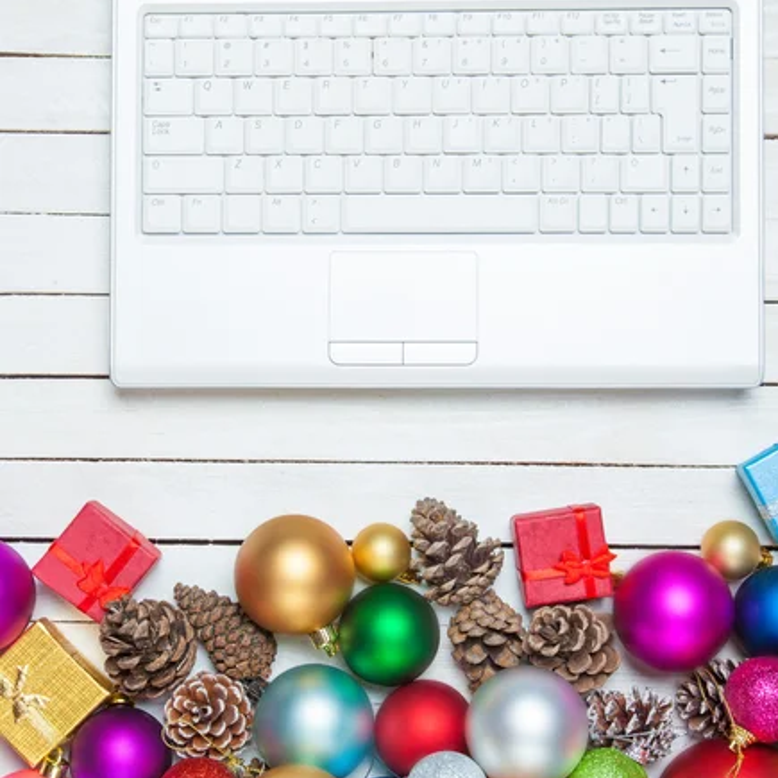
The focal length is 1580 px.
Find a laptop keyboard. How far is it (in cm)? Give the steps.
Location: (437, 122)
Endpoints: (147, 122), (727, 122)
Span in the image = 727 - 147 = 580 px
Real span ≈ 27.4 cm
Depth = focal length * real span / span in the image = 1580 * 27.4 / 580 = 74.6 cm
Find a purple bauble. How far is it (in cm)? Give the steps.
Location: (673, 612)
Endpoints: (639, 562), (709, 660)
Span in the image = sqrt((709 - 639)^2 + (660 - 562)^2) = 120 px
Real span ≈ 5.6 cm
Depth = focal length * real span / span in the image = 1580 * 5.6 / 120 = 73.7 cm
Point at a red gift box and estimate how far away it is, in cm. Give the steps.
Location: (95, 560)
Endpoints: (47, 585), (143, 537)
Span in the image = sqrt((143 - 47)^2 + (585 - 537)^2) = 107 px
Real span ≈ 5.1 cm
Depth = focal length * real span / span in the image = 1580 * 5.1 / 107 = 75.3 cm
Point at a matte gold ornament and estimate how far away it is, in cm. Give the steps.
Location: (295, 578)
Endpoints: (269, 521), (331, 653)
Span in the image = sqrt((331 - 269)^2 + (653 - 521)^2) = 146 px
Real span ≈ 6.8 cm
Depth = focal length * real span / span in the image = 1580 * 6.8 / 146 = 73.6 cm
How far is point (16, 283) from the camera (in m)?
0.773
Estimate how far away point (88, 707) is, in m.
0.740
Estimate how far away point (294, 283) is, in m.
0.742
